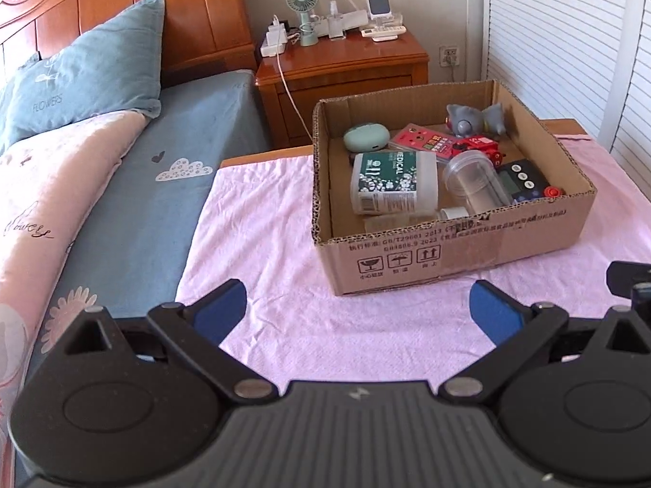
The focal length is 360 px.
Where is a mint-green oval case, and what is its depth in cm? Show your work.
Position in the image: (366, 138)
Edges: (344, 143), (389, 133)
Size in pixels = √((389 - 344)² + (143 - 133)²) = 46 px
Actual size ≈ 5.9 cm
Depth = focal length · actual size / size in pixels = 360 · 5.9 / 46 = 46.2 cm
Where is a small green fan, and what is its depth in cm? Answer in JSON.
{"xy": [300, 3], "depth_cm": 97.7}
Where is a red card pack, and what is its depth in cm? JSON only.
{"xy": [422, 141], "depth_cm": 43.9}
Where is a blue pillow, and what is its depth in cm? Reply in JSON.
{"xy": [89, 87], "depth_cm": 76.1}
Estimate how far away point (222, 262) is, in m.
0.36
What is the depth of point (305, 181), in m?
0.45
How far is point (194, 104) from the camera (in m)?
0.87
